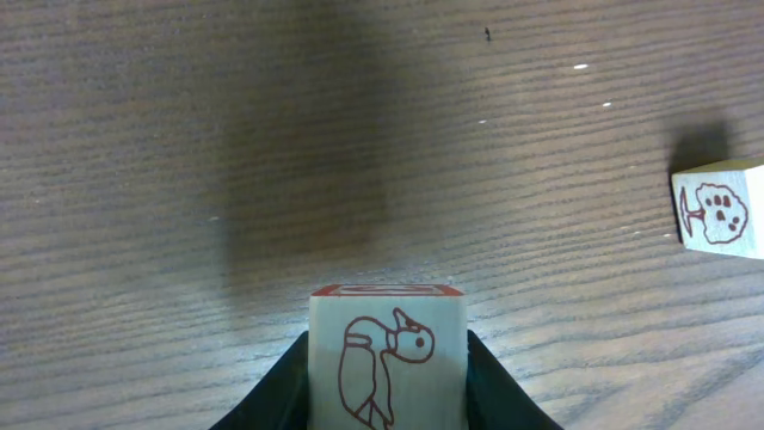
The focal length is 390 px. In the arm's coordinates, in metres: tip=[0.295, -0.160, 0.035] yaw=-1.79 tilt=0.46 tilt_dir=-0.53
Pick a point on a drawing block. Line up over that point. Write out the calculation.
Drawing block: at (388, 329)
Spot straight below the gripper: (381, 352)
Offset right in the picture ≈ -0.002 m
Offset up in the picture ≈ 0.012 m
Picture right, in the arm's axes = (cos(yaw), sin(yaw)) = (cos(-1.79), sin(-1.79)) = (-0.217, -0.976)
Picture up, in the arm's axes = (-sin(yaw), cos(yaw)) = (0.976, -0.217)
Move = offset right × picture right + offset up × picture up = -0.002 × (-0.217, -0.976) + 0.012 × (0.976, -0.217) = (0.012, -0.001) m
Goal = tip + move = (0.295, -0.160) + (0.012, -0.001) = (0.307, -0.161) m
Distance to move = √(0.012² + (-0.001)²) = 0.012 m
Lined up before the move (within 0.02 m)? 0.012 < 0.02, so yes
